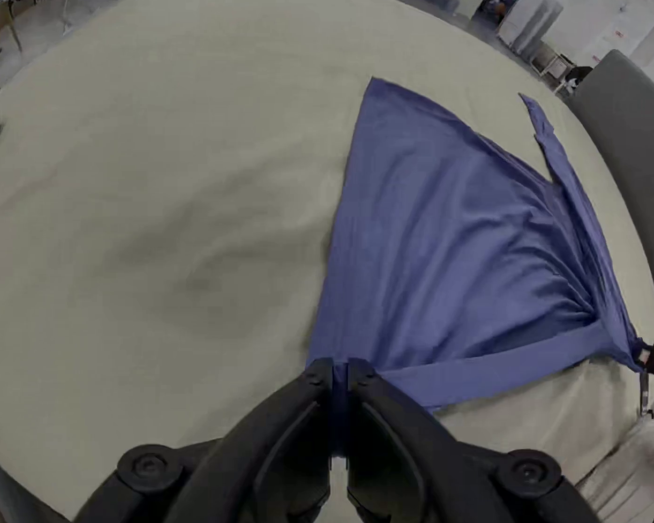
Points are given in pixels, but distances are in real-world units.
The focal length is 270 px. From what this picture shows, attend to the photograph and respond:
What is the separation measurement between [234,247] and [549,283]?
356mm

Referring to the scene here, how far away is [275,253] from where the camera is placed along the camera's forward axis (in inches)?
8.18

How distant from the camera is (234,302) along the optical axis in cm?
18.7

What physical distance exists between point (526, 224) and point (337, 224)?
259 millimetres

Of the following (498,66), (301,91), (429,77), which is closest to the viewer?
(301,91)

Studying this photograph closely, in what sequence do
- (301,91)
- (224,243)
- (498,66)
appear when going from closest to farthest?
(224,243), (301,91), (498,66)

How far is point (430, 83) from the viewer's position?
388mm

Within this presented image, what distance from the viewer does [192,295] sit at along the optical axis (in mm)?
181

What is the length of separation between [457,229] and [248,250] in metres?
0.200

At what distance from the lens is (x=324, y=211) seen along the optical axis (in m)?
0.230

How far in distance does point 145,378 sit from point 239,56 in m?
0.409

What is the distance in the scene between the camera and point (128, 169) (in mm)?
200

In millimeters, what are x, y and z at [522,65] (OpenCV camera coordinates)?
(3963, -3988, 3407)

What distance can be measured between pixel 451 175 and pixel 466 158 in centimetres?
5.0

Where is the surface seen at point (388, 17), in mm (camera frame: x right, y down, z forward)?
(166, -699, 534)

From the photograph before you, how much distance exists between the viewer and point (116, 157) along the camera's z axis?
0.202 metres

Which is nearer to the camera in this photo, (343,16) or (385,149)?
(385,149)

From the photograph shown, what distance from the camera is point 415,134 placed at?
29.2 cm

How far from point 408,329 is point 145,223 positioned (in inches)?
9.26

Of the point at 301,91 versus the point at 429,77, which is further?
the point at 429,77

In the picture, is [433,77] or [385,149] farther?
[433,77]

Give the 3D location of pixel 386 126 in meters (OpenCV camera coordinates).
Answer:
(0.071, -0.164, 0.290)

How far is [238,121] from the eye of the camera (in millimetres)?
250
